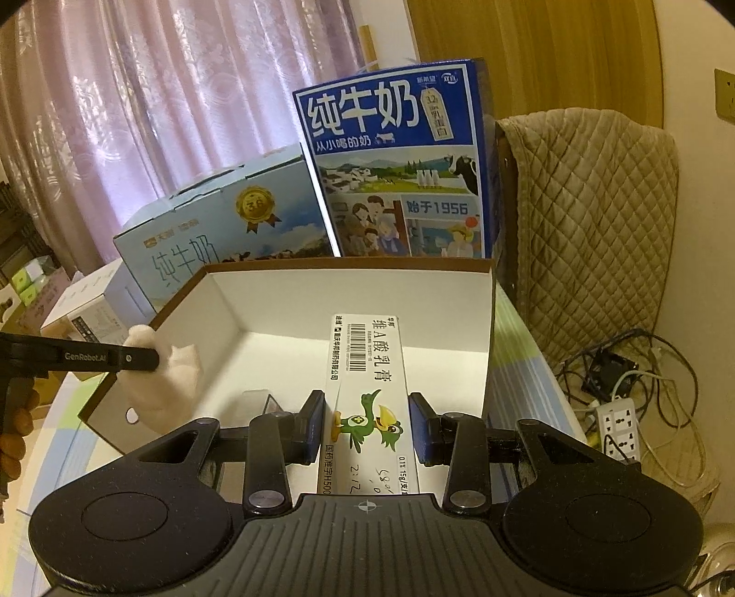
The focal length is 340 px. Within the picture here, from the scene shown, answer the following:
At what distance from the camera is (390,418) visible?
0.120 metres

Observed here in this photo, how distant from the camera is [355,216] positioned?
444mm

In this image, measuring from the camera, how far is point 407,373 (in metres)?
0.350

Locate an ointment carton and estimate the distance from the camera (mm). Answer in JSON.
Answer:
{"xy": [368, 368], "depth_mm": 139}

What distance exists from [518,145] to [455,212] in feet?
0.507

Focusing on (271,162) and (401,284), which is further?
(271,162)

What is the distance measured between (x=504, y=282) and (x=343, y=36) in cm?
102.1

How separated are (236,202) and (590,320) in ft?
2.121

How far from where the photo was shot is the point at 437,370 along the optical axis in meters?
0.344

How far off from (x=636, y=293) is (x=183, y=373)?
2.536ft

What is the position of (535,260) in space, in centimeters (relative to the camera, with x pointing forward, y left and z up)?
(49.5, -26.7, 9.2)

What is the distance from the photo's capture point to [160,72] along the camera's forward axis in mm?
866

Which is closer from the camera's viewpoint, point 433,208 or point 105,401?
point 105,401

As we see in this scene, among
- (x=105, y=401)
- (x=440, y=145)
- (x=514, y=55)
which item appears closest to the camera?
(x=105, y=401)

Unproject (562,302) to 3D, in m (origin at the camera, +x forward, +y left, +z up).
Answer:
(0.547, -0.352, 0.028)

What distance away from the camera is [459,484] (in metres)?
0.062

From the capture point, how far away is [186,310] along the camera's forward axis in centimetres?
37.0

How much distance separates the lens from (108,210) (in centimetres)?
117.6
